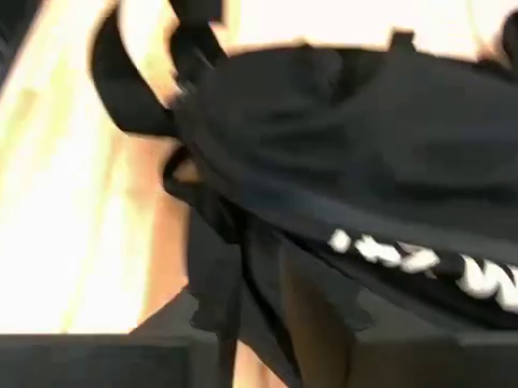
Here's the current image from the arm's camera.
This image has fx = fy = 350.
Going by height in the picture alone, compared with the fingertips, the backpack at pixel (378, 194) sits higher.
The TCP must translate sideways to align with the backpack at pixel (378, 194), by 9 cm right.
